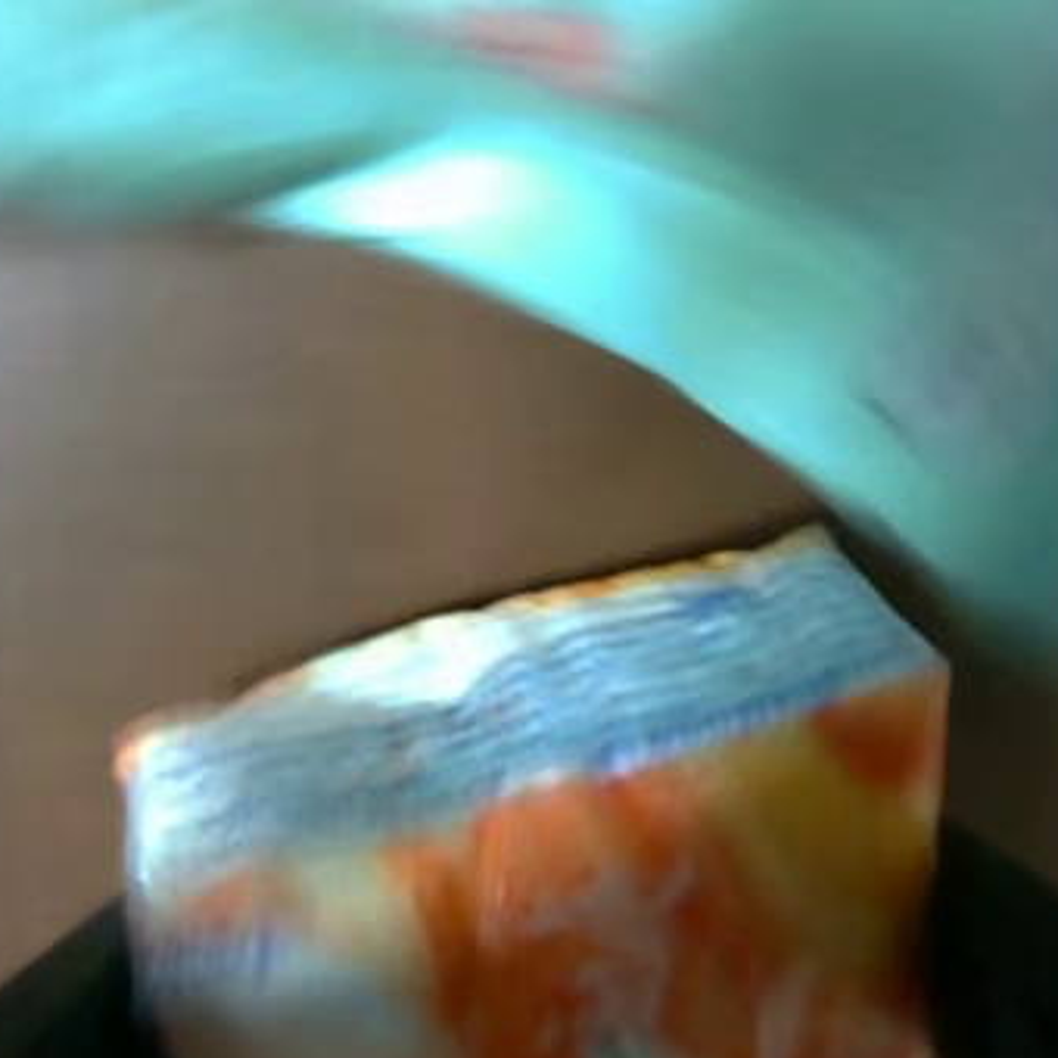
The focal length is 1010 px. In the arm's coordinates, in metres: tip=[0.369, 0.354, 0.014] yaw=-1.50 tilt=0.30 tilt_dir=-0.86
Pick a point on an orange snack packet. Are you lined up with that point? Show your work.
Orange snack packet: at (533, 851)
Where the gripper would land: (539, 926)
Gap right in the picture ≈ -0.004 m
Gap up in the picture ≈ 0.015 m
Picture right, in the arm's axes = (cos(yaw), sin(yaw)) = (cos(-1.50), sin(-1.50)) = (0.071, -0.997)
Picture up, in the arm's axes = (-sin(yaw), cos(yaw)) = (0.997, 0.071)
Move = gap right × picture right + gap up × picture up = -0.004 × (0.071, -0.997) + 0.015 × (0.997, 0.071) = (0.015, 0.005) m
Target = tip + move = (0.369, 0.354) + (0.015, 0.005) = (0.384, 0.359) m
Length of the move = √(0.015² + 0.005²) = 0.016 m
Lined up (within 0.02 m)? 0.016 < 0.02, so yes
